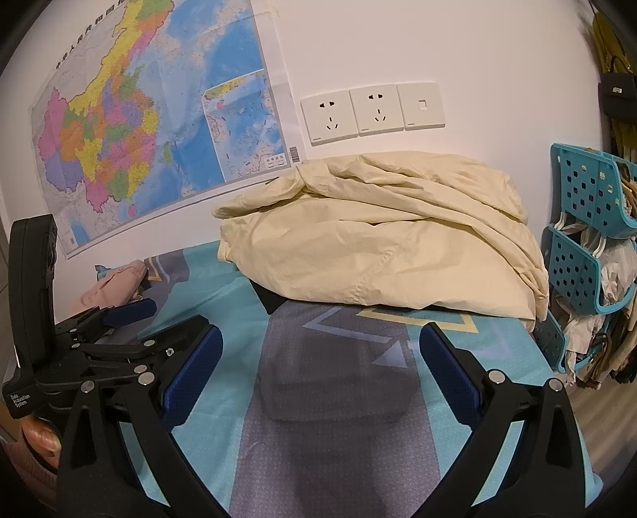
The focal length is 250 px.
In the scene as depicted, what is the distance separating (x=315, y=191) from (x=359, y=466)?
0.258 metres

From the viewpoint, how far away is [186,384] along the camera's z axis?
0.069 m

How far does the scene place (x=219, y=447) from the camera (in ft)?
0.452

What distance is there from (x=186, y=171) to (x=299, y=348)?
42.6cm

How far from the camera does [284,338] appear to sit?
25.8 centimetres

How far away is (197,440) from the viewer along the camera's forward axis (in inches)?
5.61

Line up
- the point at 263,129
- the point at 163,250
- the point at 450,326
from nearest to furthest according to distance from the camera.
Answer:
the point at 450,326 → the point at 263,129 → the point at 163,250

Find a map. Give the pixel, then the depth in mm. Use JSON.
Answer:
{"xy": [151, 132], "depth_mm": 385}

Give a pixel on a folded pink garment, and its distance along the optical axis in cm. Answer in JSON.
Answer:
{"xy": [116, 287], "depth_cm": 40.1}

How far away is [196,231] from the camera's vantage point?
0.510 m

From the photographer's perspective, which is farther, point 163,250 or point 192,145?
point 163,250

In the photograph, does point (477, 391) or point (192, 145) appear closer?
point (477, 391)

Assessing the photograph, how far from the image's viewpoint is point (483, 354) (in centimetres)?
16.9

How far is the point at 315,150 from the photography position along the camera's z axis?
1.139 ft

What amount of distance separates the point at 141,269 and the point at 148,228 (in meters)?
0.105

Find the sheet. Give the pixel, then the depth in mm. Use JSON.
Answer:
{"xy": [339, 438], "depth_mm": 139}

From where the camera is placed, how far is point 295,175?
10.95 inches

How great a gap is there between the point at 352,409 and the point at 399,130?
34.5cm

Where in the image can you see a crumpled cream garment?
(382, 247)

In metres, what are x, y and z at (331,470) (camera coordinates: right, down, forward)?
(0.007, 0.136, 0.116)

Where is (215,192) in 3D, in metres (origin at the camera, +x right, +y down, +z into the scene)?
(-0.209, -0.134, 0.450)
